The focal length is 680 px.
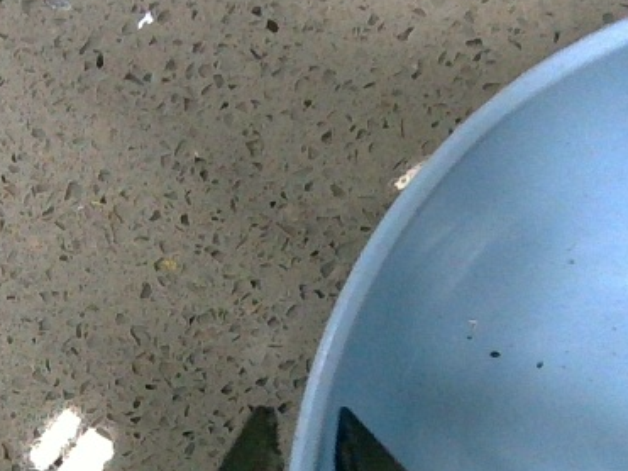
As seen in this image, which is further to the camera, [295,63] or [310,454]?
[295,63]

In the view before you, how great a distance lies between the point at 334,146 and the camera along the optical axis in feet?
0.452

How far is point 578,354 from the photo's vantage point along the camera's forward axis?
133 millimetres

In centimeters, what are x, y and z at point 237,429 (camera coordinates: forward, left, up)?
(12.5, 1.4, -3.7)

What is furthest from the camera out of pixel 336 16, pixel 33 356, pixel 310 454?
pixel 336 16

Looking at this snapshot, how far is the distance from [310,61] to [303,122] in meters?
0.013

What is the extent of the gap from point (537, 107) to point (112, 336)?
0.268 ft

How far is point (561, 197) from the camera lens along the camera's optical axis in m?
0.120

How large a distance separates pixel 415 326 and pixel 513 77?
5.9cm

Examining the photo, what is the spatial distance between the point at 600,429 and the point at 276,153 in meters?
0.081

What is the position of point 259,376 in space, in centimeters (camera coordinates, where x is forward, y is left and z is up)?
(12.8, 1.0, -2.7)

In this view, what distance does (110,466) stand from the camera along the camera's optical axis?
12.0cm

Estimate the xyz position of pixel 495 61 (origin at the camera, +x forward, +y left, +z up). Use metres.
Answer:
(0.147, -0.036, 0.035)

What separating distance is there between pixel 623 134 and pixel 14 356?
110 mm

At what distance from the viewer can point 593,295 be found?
0.133 meters

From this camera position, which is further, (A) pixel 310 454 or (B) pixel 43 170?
(B) pixel 43 170

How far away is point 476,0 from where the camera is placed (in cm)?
14.9

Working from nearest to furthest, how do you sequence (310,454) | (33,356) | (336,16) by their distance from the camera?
1. (310,454)
2. (33,356)
3. (336,16)

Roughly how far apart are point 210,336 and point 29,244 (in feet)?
0.127

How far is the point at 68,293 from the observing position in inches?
4.88

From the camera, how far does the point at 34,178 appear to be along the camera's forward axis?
0.126 m

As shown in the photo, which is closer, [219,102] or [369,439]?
[369,439]

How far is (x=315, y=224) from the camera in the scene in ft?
0.442
